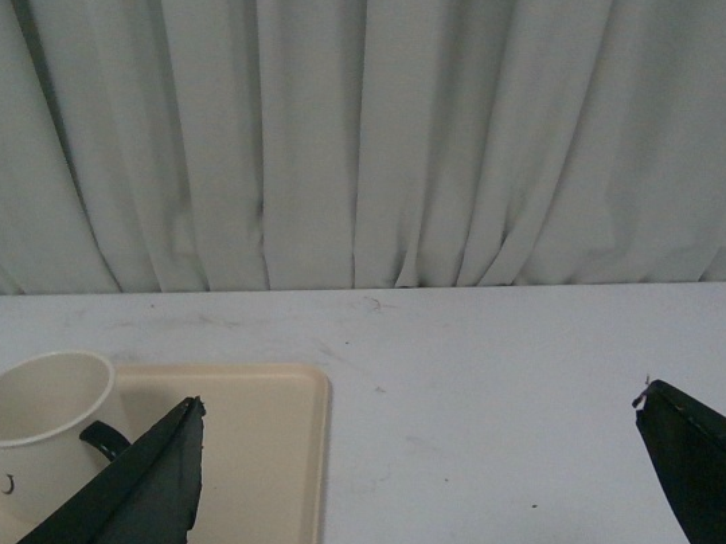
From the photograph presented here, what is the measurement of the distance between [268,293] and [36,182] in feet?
0.868

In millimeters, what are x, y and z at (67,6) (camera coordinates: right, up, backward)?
(-250, 226, -450)

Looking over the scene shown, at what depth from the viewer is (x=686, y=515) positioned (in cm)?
8.6

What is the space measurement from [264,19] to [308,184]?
0.161 metres

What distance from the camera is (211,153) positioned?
514mm

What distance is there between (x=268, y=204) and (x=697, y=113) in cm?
42.3

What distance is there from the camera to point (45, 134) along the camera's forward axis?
508mm

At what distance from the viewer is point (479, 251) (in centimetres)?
59.7

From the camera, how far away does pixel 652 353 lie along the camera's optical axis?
0.527m

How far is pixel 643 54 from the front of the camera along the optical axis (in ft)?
1.584

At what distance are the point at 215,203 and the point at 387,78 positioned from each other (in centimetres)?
21.4

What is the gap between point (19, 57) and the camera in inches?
18.48

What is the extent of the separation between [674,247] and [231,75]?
50.5 cm

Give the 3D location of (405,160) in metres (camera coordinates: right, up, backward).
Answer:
(0.040, 0.107, -0.519)

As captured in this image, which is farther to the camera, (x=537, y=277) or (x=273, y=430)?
(x=537, y=277)

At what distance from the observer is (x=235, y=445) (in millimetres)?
425

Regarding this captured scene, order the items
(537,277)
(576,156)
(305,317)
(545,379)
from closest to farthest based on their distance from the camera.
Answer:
(545,379), (576,156), (305,317), (537,277)

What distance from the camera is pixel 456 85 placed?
50.2 cm

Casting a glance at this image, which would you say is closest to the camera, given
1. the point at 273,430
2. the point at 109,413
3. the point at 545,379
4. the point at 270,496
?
the point at 109,413

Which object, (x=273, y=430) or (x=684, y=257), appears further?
(x=684, y=257)

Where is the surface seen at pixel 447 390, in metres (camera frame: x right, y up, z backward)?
(0.076, -0.107, -0.484)

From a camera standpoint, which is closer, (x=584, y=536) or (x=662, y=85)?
(x=584, y=536)

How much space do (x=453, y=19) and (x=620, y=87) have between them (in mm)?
169
